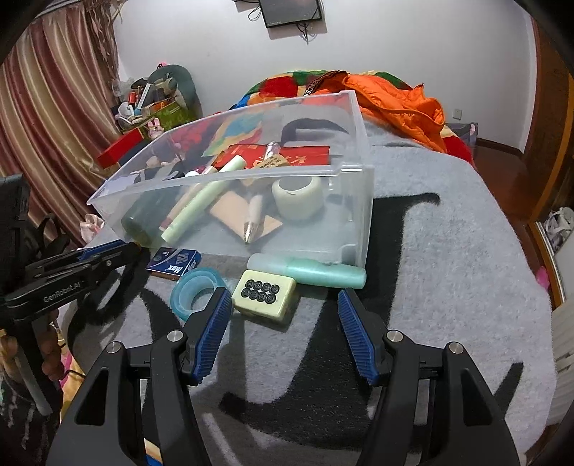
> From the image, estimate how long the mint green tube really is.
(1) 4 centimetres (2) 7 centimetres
(2)
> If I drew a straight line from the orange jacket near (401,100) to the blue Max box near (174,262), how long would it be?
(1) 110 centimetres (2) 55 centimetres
(2)
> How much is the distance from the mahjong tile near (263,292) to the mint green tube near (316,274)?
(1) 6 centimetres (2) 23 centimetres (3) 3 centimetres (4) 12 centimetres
(3)
